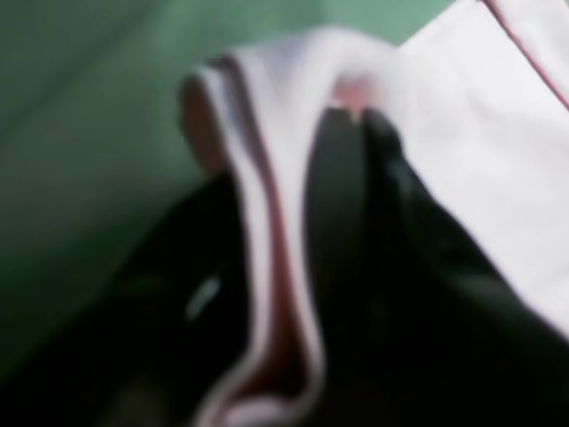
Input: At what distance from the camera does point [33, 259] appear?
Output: Around 255 mm
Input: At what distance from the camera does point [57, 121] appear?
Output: Around 269 mm
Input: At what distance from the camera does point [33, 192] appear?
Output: Around 260 mm
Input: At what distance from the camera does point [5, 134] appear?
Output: Around 262 mm
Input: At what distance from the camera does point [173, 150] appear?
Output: Around 282 mm
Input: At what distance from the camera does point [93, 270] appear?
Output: Around 261 mm
